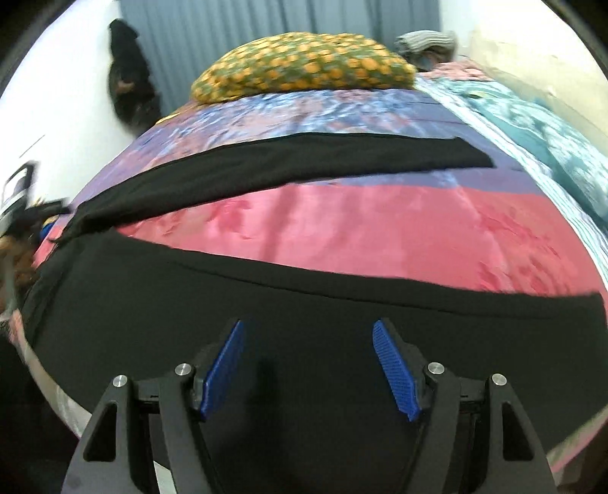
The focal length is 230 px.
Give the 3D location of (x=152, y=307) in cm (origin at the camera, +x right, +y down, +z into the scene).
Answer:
(-13.0, 3.9, 16.1)

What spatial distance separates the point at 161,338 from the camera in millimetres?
143

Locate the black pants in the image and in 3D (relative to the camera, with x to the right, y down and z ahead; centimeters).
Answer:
(304, 304), at (-0.2, 3.0, 15.7)

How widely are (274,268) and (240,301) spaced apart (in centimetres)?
3.7

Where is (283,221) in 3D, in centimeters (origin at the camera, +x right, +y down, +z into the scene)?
(-2.4, -3.8, 22.7)

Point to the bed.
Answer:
[380, 228]

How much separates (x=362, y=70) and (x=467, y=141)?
521mm

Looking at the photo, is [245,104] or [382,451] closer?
[382,451]

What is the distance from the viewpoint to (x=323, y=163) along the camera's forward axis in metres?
0.299

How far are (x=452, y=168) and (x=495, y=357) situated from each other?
28.0cm

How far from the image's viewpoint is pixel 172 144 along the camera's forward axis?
0.499 meters

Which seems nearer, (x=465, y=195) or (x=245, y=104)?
(x=465, y=195)

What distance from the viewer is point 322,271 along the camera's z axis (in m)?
0.181

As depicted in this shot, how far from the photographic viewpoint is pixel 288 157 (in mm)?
317

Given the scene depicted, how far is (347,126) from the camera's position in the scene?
406 mm

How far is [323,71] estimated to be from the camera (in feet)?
2.098

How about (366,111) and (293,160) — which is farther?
(366,111)

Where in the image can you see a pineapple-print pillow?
(304, 65)

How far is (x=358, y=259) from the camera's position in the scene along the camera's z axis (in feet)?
0.614

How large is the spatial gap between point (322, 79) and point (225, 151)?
0.590 metres
